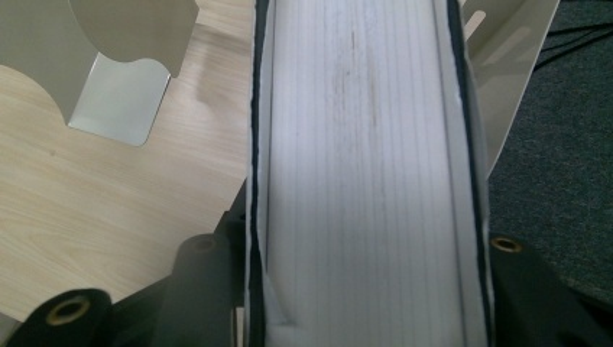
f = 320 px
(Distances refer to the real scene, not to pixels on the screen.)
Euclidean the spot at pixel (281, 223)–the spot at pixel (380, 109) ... 3.3 centimetres
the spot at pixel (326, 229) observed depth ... 6.6 centimetres
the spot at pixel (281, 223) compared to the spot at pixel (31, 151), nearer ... the spot at pixel (281, 223)
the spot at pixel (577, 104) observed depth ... 90.5 centimetres
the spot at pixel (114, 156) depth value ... 30.3 centimetres
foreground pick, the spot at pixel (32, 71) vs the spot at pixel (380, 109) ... the spot at pixel (380, 109)
